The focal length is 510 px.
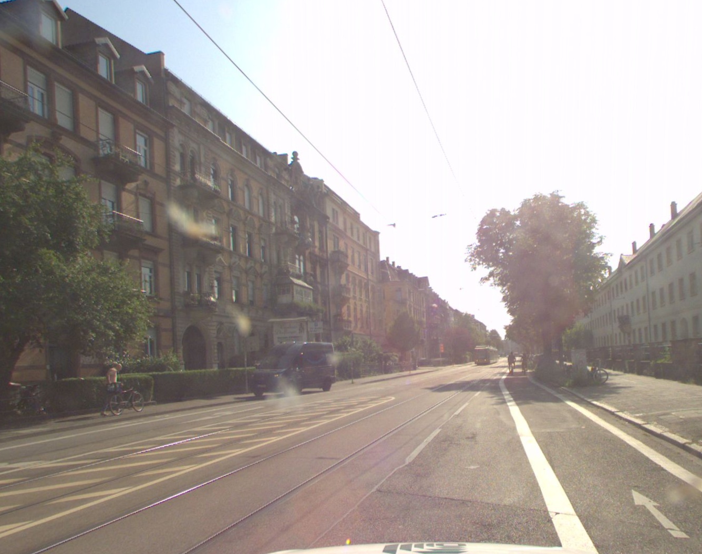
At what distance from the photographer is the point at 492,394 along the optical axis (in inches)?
716

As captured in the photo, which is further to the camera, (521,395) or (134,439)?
(521,395)

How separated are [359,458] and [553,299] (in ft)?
71.8

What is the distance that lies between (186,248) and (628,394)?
1026 inches

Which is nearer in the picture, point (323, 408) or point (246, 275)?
point (323, 408)

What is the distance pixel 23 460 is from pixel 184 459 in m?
3.17

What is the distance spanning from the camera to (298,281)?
44369 millimetres

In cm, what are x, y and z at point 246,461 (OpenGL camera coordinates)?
(-163, -291, -807)

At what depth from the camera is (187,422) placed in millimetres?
14884

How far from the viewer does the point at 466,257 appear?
121 ft

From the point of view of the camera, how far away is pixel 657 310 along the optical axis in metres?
42.5

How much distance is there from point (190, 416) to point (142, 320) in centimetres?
477

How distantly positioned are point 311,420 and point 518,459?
298 inches

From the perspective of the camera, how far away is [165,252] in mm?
31885

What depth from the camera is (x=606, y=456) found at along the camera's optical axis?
260 inches

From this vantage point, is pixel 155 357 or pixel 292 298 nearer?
pixel 155 357

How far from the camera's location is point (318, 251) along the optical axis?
2138 inches

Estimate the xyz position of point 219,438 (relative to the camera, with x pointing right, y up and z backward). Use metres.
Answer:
(-2.73, -3.40, -10.87)

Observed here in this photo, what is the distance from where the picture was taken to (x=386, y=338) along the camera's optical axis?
253ft

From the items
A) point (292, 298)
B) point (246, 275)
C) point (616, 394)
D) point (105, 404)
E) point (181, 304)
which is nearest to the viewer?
point (616, 394)

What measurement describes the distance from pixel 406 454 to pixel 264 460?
7.26 ft

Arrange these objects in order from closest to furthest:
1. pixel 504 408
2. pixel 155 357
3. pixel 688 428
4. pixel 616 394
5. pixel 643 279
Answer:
pixel 688 428
pixel 504 408
pixel 616 394
pixel 155 357
pixel 643 279

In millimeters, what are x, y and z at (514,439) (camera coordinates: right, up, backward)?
(2827, -2753, -8197)
